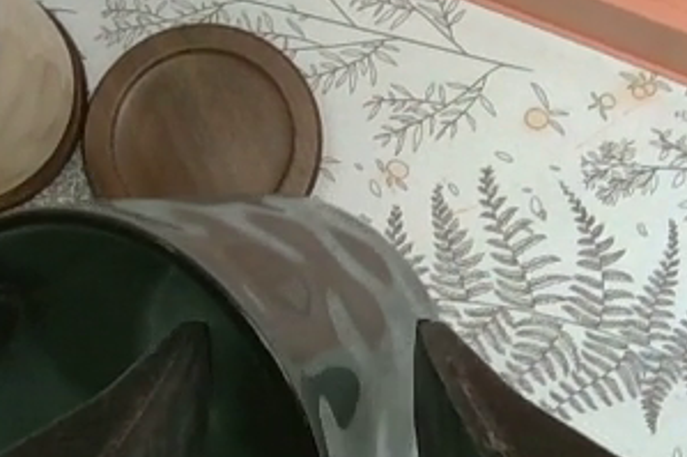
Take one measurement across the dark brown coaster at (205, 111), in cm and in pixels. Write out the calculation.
Actual size ~ 8.5 cm
Edge pixels: (90, 112), (318, 112)
Size in the image = 318 - 90 = 228 px
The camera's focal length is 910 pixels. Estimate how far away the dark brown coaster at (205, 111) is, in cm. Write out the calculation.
Depth = focal length * actual size / size in the image = 910 * 8.5 / 228 = 33.9 cm
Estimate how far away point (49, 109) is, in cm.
30.6
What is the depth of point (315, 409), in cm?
13.0
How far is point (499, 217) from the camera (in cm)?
33.9
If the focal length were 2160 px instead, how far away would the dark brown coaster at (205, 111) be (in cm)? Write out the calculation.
Depth = focal length * actual size / size in the image = 2160 * 8.5 / 228 = 80.5 cm
